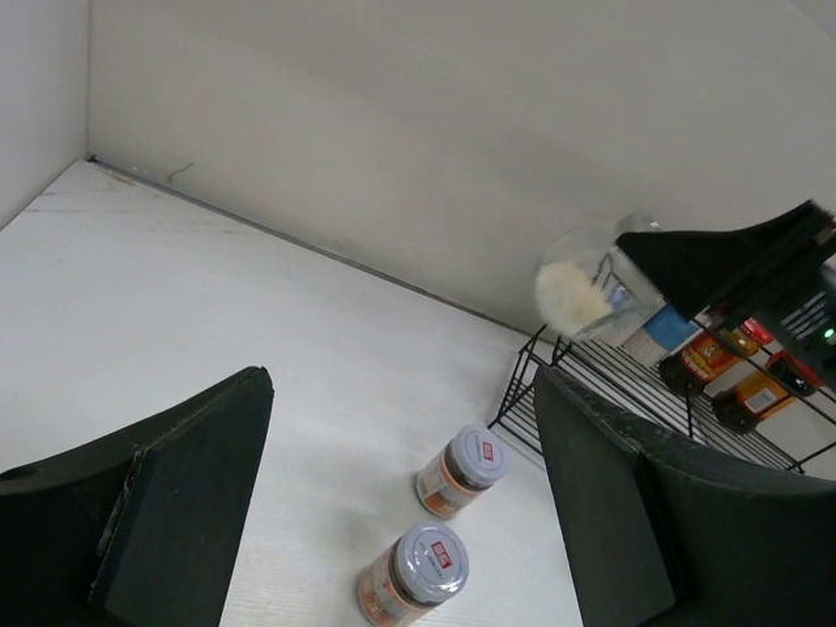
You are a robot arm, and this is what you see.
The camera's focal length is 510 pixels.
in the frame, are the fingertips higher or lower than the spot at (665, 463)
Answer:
higher
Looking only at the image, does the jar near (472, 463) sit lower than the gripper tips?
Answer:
yes
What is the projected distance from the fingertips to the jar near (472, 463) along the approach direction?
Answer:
12.5 cm
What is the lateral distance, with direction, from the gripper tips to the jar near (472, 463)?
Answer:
right 5.6 cm
